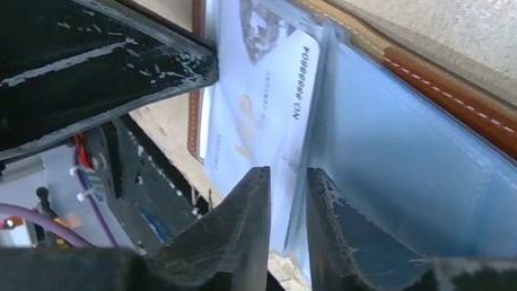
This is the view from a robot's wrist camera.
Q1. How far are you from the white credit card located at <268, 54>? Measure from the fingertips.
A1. around 4.0 cm

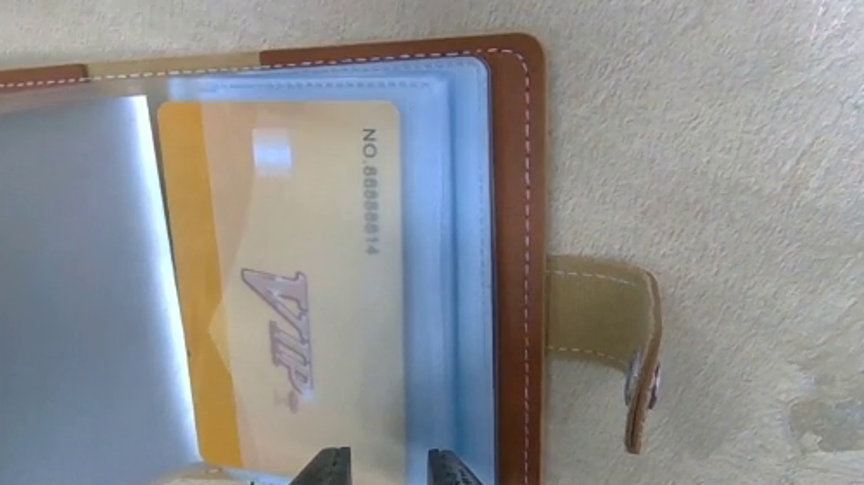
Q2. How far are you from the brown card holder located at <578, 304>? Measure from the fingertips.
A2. around 5.1 cm

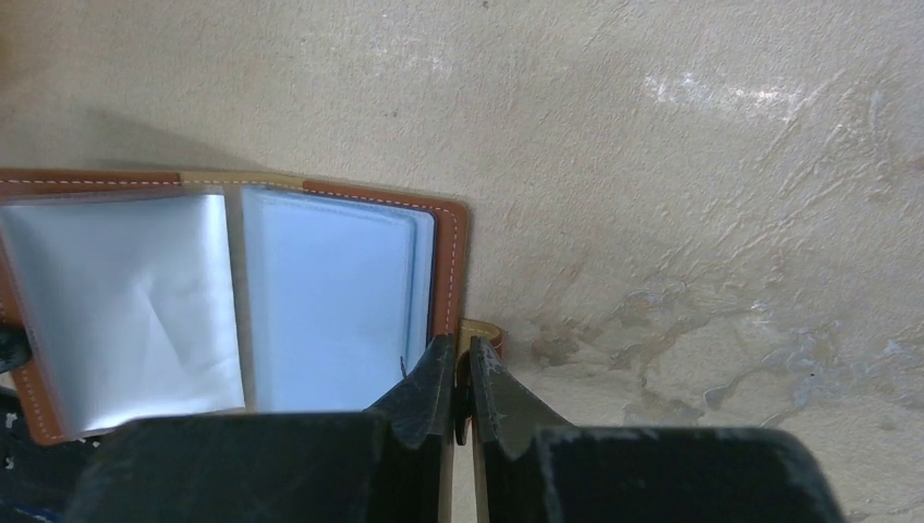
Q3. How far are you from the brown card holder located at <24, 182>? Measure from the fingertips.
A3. around 15.6 cm

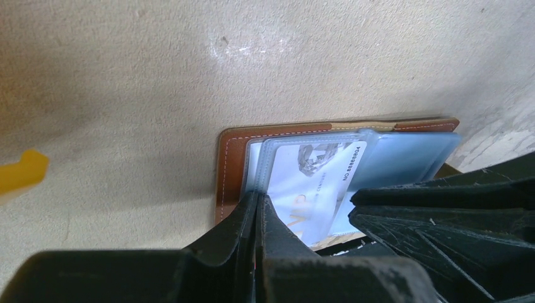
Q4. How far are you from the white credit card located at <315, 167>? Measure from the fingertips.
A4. around 3.6 cm

